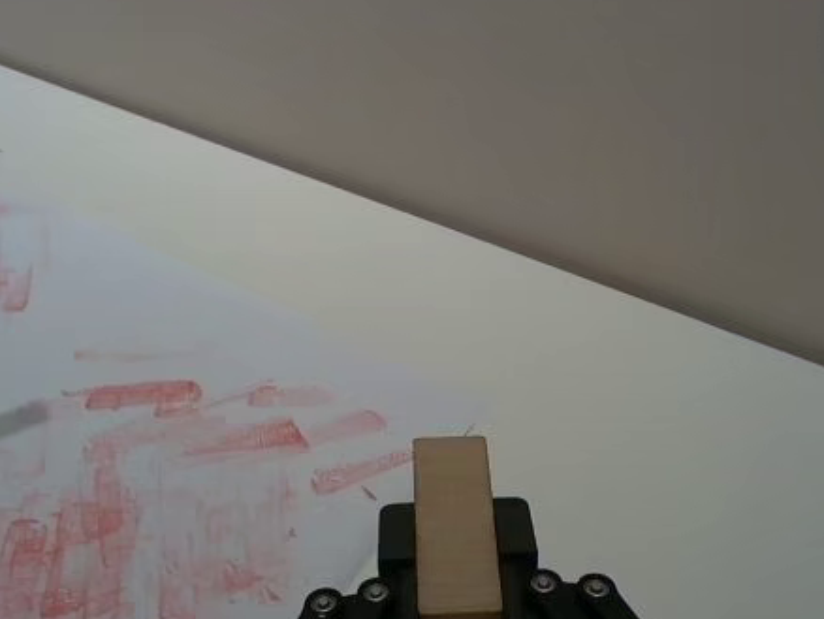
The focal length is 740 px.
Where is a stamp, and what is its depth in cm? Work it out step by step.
Location: (456, 531)
Endpoints: (414, 555), (497, 552)
Size in the image = √((497 − 414)² + (555 − 552)²) = 83 px
Real size ≈ 1.7 cm
Distance = focal length × real size ÷ size in the image = 740 × 1.7 ÷ 83 = 15.2 cm
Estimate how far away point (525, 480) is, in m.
0.27
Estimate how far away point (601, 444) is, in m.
0.28
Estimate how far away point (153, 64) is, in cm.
45.7
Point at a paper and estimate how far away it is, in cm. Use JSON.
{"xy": [119, 505], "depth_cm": 23.8}
